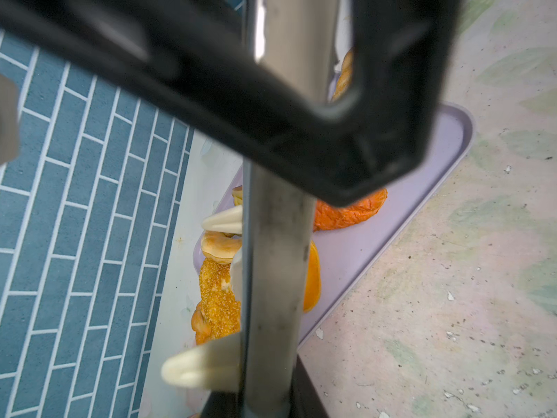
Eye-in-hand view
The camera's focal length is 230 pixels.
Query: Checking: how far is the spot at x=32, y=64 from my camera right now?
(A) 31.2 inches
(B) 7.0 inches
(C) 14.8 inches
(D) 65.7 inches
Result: (C)
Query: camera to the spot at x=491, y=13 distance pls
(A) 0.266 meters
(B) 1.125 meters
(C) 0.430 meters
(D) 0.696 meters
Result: (A)
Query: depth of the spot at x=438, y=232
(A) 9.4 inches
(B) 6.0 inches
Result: (A)
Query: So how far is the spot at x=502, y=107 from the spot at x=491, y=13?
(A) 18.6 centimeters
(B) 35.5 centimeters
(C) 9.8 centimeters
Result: (C)
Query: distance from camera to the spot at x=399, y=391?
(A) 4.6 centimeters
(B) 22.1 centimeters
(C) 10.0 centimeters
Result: (B)
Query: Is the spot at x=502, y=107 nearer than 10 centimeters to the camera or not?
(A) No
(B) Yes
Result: (A)
